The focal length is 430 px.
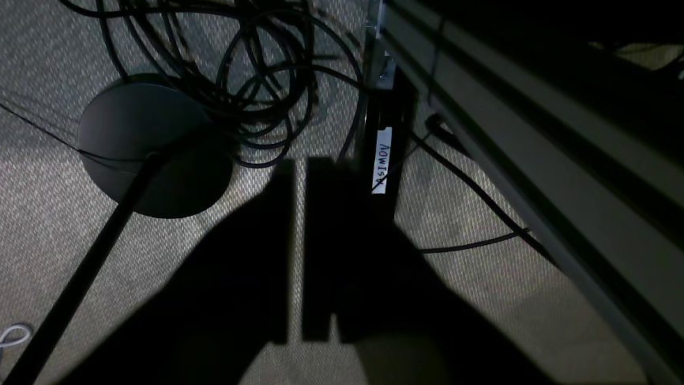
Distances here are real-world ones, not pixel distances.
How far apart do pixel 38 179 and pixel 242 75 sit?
11.58 inches

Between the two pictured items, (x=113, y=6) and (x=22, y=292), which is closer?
(x=113, y=6)

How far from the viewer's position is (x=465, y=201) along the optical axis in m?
0.563

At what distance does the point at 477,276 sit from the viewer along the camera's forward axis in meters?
0.619

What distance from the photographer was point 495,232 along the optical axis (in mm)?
590

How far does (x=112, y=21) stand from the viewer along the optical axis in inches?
17.21

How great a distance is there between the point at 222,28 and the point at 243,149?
5.30 inches

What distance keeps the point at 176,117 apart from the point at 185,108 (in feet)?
0.049

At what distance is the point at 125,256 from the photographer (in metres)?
0.567

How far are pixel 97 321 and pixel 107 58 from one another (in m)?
0.400

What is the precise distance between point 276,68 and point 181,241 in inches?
10.33

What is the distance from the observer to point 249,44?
456 mm

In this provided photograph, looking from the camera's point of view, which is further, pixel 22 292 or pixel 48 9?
pixel 22 292

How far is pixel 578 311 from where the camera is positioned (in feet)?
2.167

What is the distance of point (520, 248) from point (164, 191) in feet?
1.565

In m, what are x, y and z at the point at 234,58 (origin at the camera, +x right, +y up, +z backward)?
(-0.115, 0.143, -0.460)

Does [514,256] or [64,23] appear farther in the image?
[514,256]

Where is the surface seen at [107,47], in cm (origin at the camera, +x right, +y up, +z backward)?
(-24.9, 15.4, -44.8)

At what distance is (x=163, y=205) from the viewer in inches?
20.85

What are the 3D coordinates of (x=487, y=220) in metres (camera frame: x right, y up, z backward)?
(0.192, -0.037, -0.579)

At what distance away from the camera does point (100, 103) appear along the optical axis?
0.471m
